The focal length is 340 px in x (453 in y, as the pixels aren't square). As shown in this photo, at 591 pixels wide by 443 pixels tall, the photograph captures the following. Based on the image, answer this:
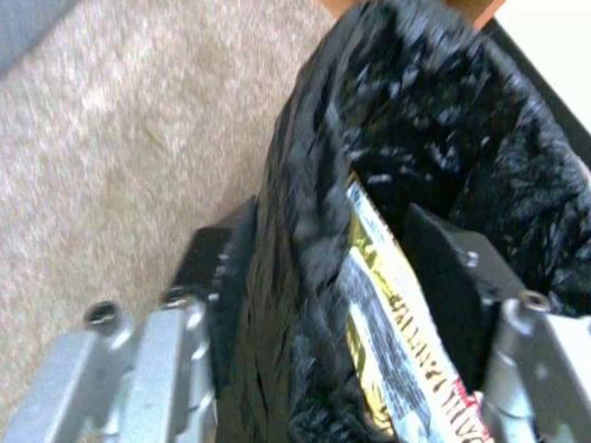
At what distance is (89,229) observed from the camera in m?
0.345

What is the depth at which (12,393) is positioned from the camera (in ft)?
0.942

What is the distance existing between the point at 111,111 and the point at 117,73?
4.0 cm

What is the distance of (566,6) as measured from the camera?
0.730 meters

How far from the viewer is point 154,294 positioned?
1.174ft

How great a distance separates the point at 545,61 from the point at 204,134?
33.25 inches

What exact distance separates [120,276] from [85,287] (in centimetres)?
3.0

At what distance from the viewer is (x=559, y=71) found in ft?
2.676

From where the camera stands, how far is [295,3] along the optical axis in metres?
0.576

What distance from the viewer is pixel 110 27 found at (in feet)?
1.360

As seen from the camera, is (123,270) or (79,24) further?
(79,24)

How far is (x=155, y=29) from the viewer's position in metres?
0.441

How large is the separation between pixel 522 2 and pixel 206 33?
2.361ft

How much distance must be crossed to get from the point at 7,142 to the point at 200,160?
0.598ft

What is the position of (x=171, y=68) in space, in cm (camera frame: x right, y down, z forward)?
(-15.5, -14.4, 43.6)

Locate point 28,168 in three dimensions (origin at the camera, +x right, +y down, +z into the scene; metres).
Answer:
(-0.257, -0.038, 0.335)

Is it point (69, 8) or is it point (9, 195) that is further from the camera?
point (69, 8)

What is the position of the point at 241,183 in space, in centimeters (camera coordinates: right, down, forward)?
(-6.7, -3.7, 43.8)

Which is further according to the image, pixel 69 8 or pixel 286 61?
pixel 286 61

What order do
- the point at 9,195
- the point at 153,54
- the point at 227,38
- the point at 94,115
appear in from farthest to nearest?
the point at 227,38 → the point at 153,54 → the point at 94,115 → the point at 9,195

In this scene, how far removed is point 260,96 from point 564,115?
2.776ft

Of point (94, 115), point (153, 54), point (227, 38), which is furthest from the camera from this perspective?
point (227, 38)

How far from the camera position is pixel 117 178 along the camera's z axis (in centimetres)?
37.0
